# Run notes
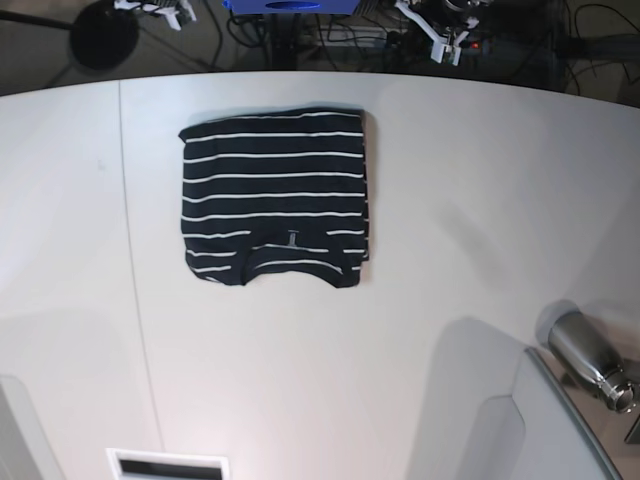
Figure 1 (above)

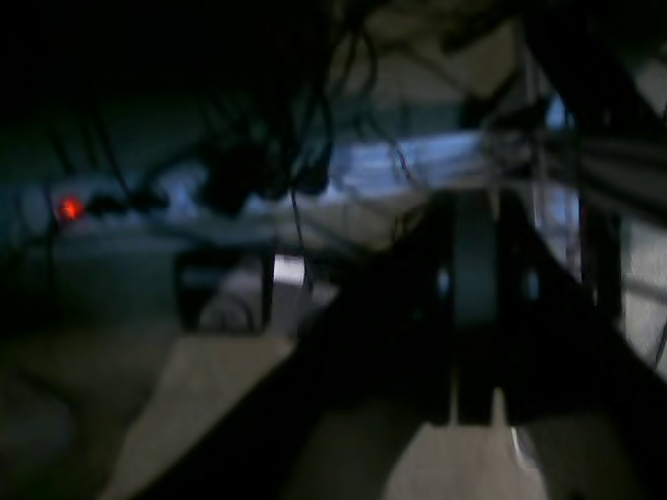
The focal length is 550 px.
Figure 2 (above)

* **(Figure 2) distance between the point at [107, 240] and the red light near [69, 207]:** 0.042 metres.
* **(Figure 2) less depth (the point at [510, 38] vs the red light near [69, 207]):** The point at [510, 38].
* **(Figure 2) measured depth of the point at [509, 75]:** 0.498 metres.
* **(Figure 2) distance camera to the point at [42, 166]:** 0.566 metres.
